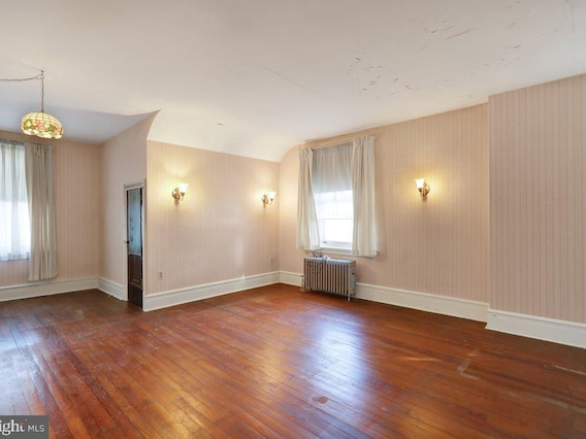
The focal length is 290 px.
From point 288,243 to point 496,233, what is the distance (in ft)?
13.4

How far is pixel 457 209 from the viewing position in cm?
424

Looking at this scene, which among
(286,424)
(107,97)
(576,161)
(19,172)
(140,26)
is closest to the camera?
(286,424)

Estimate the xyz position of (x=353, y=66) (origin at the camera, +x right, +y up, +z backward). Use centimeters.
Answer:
(64, 162, -308)

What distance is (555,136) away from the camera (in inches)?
130

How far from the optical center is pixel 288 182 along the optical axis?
22.0 feet

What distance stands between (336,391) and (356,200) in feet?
11.2

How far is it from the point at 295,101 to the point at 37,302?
18.4ft

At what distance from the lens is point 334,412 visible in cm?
218

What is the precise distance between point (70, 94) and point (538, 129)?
5.80m

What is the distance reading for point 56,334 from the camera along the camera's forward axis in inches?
153

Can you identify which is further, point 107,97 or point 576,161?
point 107,97

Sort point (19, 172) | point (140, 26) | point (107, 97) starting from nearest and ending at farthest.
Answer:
point (140, 26) < point (107, 97) < point (19, 172)

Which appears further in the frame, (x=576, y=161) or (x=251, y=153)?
(x=251, y=153)

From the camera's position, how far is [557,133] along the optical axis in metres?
3.28

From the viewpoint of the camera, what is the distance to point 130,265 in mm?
5356

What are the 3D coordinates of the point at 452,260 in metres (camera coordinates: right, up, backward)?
(2.37, -0.60, -4.26)

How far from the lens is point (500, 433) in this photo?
1898 millimetres

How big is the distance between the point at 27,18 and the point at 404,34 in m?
3.04

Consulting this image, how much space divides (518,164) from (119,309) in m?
6.15

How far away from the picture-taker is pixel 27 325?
4.23 metres

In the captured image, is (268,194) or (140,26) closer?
(140,26)

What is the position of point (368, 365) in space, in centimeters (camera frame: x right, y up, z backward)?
(75, -144, -288)
